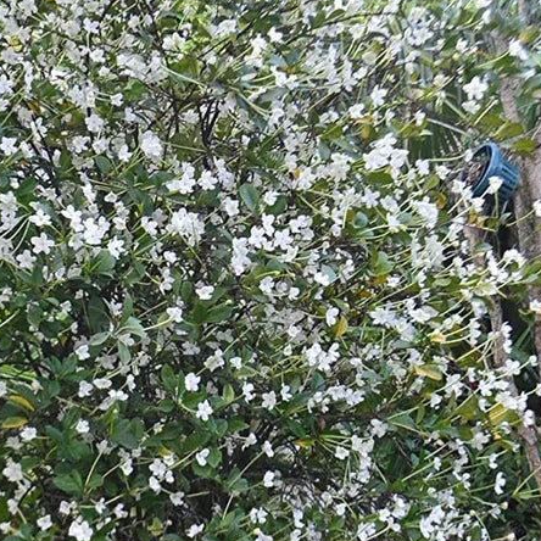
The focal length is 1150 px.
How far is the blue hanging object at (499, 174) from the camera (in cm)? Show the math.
Edges: (499, 144), (499, 202)
Actual size ~ 24.8 cm
Size in pixels = 202 - 144 = 58 px
Depth = focal length * actual size / size in pixels = 1150 * 24.8 / 58 = 491.7 cm
